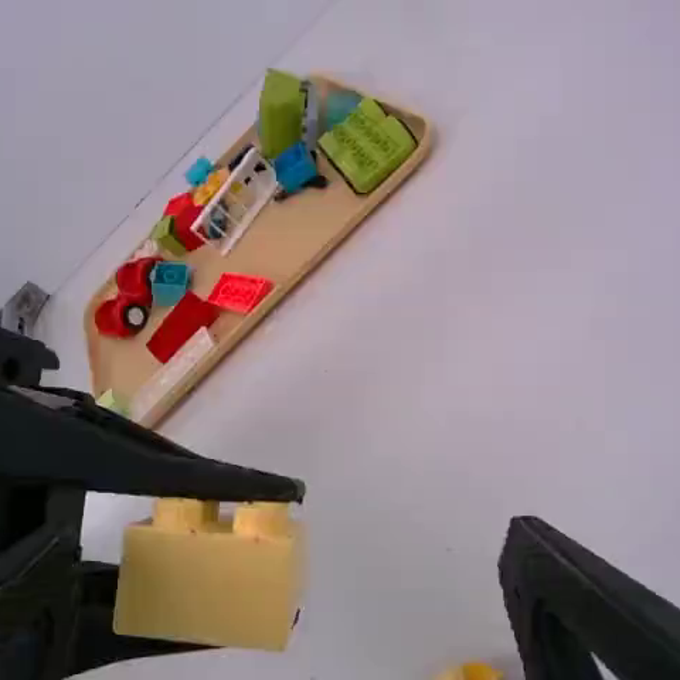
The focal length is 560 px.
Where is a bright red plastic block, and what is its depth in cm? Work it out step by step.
Location: (238, 293)
Endpoints: (235, 310), (246, 275)
Apparent size = √((246 - 235)² + (310 - 275)²) = 37 px
Physical size ≈ 3.2 cm
Depth = focal length · physical size / apparent size = 560 · 3.2 / 37 = 48.4 cm
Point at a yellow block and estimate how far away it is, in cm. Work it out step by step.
Location: (204, 577)
Endpoints: (121, 564), (300, 578)
Apparent size = √((300 - 121)² + (578 - 564)²) = 180 px
Physical size ≈ 3.4 cm
Depth = focal length · physical size / apparent size = 560 · 3.4 / 180 = 10.6 cm
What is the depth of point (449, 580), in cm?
25.8
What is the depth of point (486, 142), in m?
0.39
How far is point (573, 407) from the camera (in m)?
0.26
